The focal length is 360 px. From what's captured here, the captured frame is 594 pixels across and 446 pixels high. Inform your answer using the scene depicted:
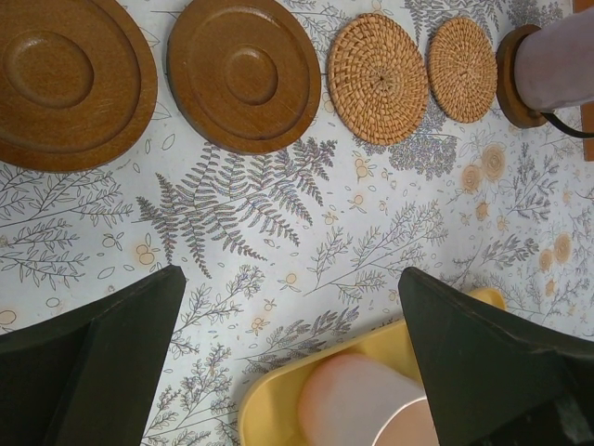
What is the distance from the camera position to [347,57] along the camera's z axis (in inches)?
11.22

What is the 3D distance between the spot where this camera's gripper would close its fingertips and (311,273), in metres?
0.140

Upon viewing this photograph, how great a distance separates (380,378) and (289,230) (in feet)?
0.407

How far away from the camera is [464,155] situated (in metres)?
0.364

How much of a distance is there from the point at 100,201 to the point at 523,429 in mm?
225

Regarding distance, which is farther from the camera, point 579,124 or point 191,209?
point 579,124

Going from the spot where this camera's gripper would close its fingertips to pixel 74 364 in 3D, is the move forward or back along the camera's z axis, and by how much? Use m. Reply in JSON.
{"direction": "back", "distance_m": 0.072}

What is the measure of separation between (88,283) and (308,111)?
0.186 metres

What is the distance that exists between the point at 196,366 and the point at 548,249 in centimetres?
44.0

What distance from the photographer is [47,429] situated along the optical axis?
0.071 m

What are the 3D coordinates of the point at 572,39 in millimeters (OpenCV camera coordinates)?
(249, -172, 326)

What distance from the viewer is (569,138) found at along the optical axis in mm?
456

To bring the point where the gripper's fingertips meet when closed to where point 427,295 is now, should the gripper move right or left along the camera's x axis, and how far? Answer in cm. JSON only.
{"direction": "right", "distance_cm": 4.6}

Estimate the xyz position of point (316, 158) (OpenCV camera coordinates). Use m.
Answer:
(0.013, -0.054, 0.283)

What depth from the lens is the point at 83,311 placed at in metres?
0.094

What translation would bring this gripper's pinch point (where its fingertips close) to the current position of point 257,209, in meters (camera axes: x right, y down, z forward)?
(-0.026, -0.032, 0.113)

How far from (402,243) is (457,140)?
122 millimetres

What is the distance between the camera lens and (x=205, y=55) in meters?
0.230

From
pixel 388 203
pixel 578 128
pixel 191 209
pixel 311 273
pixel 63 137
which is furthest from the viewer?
pixel 578 128

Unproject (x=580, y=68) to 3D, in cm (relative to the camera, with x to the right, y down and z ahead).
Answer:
(25.5, -14.5, 32.4)

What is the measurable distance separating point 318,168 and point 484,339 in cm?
21.6

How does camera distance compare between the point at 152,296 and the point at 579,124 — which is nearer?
the point at 152,296

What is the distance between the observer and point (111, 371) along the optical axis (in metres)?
0.092

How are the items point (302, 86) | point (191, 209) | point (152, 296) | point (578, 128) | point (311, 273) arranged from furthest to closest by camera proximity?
point (578, 128) → point (311, 273) → point (302, 86) → point (191, 209) → point (152, 296)

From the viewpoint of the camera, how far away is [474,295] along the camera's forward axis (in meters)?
0.373

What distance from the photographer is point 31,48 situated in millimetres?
189

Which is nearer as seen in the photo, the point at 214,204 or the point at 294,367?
the point at 214,204
